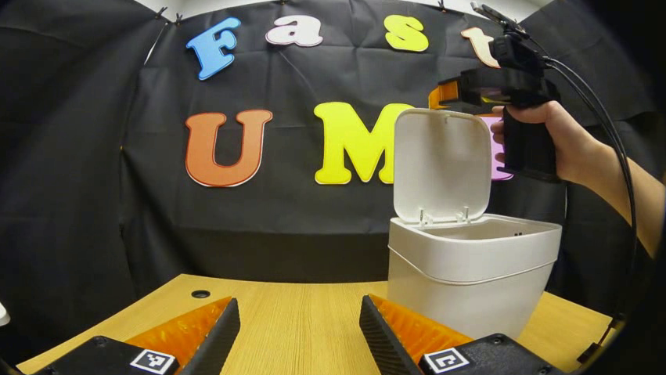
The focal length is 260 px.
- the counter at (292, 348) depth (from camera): 35.8 cm
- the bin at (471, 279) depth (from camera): 19.5 cm
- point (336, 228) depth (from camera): 74.5 cm
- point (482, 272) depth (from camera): 19.4 cm
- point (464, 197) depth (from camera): 38.0 cm
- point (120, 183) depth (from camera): 63.1 cm
